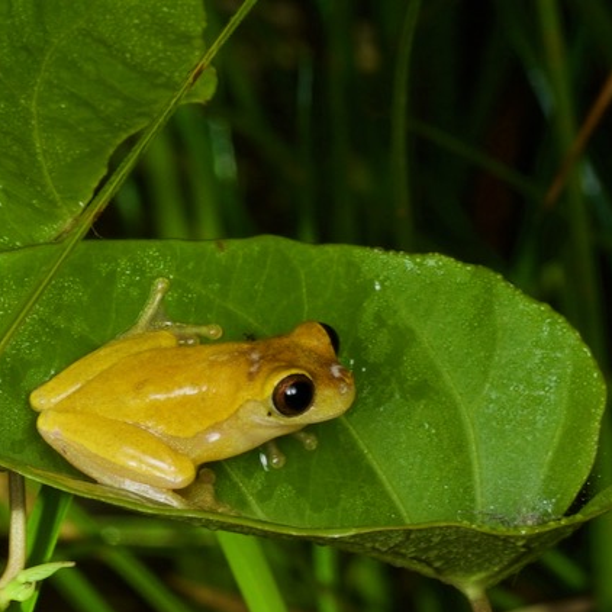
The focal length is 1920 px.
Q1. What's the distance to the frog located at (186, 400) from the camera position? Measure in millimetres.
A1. 151 mm

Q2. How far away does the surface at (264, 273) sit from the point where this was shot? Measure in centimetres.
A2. 13.9 cm

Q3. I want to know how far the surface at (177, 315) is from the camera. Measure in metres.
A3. 0.139 m

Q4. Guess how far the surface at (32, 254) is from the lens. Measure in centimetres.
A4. 13.2 cm

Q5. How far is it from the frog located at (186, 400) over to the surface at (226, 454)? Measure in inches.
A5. 0.3 in

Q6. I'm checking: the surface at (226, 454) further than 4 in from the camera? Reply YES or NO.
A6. YES

